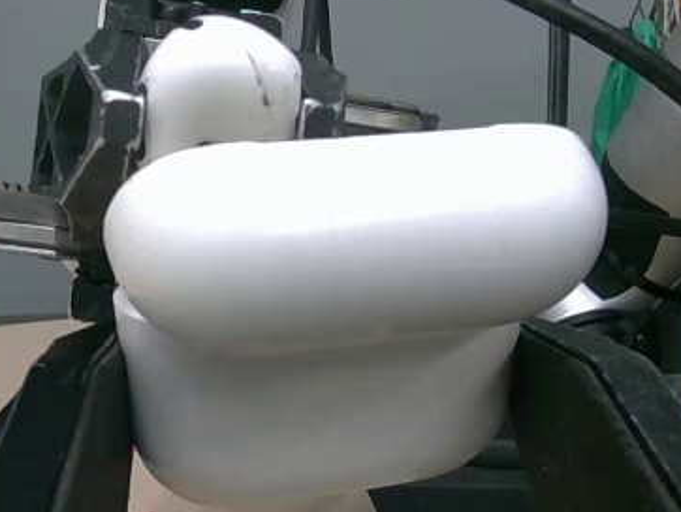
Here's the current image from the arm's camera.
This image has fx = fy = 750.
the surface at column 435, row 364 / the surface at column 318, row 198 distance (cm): 3.1
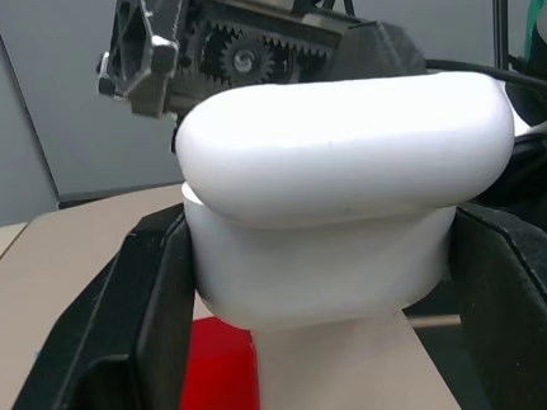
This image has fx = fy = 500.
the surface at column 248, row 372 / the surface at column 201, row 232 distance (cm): 25.4
